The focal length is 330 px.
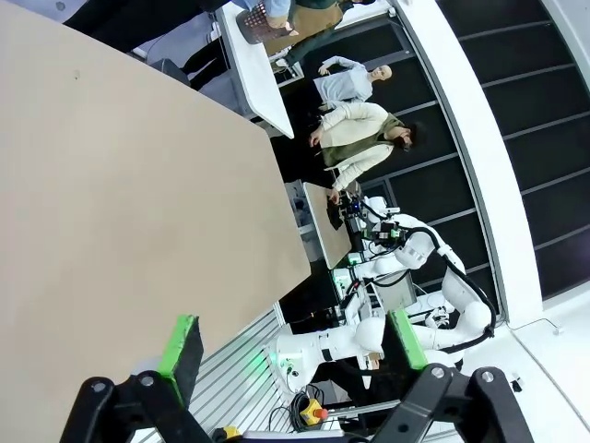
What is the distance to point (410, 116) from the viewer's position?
190.25 inches

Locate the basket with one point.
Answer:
[263, 17]

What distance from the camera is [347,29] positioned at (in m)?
4.89

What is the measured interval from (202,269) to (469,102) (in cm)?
496.3

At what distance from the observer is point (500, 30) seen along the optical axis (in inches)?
153.71

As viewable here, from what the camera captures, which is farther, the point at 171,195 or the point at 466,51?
the point at 466,51

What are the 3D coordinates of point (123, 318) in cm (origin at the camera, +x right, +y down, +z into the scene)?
(-22.8, 12.3, 39.5)

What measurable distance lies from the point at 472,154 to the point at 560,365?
3129mm

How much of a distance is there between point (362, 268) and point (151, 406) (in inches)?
86.46

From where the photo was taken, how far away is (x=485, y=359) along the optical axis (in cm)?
376.7

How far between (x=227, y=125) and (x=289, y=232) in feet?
1.45

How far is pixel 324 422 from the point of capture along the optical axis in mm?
1107

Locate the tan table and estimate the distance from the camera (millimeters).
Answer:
(139, 185), 507 millimeters

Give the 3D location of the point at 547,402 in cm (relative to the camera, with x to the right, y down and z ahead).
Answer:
(256.5, 178.6, 233.8)

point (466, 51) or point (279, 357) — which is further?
point (466, 51)

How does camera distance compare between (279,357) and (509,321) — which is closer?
(279,357)

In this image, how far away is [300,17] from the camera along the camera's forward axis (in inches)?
75.39

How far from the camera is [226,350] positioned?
0.85 meters

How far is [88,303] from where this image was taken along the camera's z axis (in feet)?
1.15
